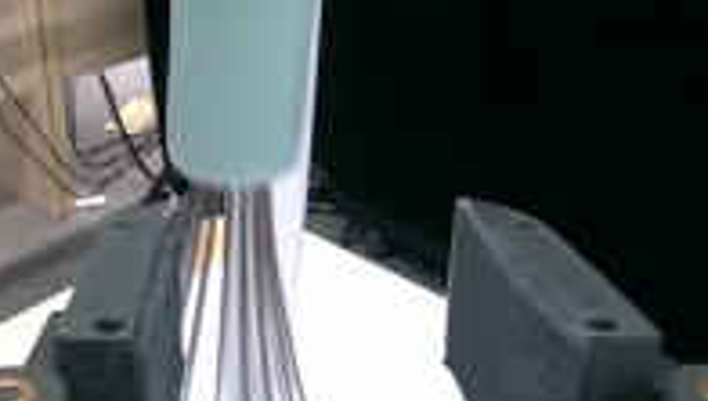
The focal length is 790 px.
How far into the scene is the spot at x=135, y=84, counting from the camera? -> 2312 millimeters
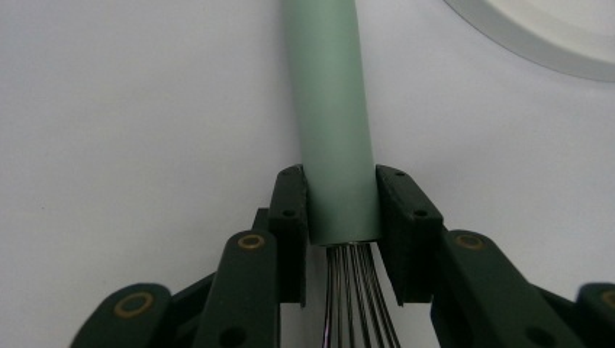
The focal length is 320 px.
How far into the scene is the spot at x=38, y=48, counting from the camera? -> 110 millimeters
